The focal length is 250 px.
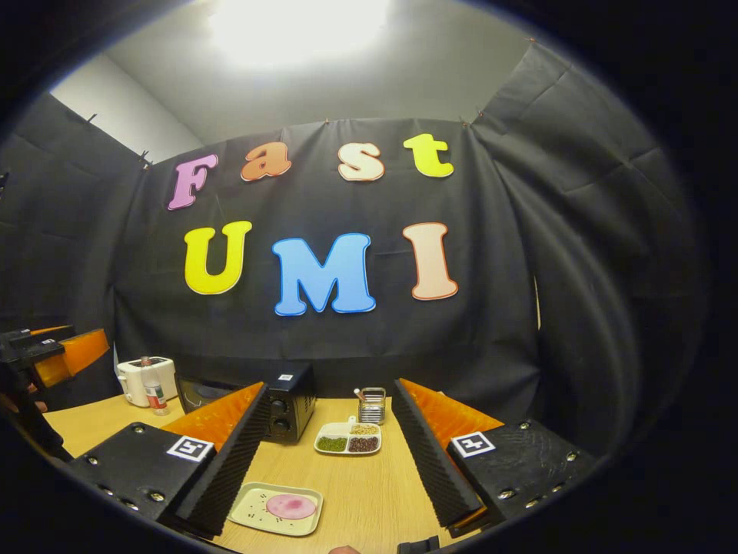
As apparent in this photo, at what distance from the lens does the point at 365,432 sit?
498 millimetres

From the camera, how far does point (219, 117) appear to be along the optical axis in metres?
1.60

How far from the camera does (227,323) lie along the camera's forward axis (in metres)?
0.77

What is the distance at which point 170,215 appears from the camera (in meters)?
0.82

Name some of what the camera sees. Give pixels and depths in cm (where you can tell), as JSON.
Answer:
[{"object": "divided dish", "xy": [348, 440], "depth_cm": 45.5}, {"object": "pale rectangular tray", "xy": [248, 509]}, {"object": "food", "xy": [291, 505]}]

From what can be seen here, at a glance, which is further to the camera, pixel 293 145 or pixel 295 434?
pixel 293 145

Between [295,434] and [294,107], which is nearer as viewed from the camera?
[295,434]

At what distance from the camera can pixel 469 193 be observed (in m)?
0.85

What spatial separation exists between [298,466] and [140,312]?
1.01 meters

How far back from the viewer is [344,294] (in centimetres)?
78.0

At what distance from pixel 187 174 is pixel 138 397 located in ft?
3.70

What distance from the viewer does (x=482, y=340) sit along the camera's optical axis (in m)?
0.76

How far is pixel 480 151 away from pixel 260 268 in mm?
1081

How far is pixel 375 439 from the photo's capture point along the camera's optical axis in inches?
18.11

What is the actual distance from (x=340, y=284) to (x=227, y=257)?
44.5 cm

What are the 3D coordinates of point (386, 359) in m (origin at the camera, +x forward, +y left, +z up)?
(0.754, -0.064, -0.302)

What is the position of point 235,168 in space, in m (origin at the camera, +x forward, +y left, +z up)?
(0.864, 0.563, 0.554)

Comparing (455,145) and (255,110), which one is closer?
(455,145)
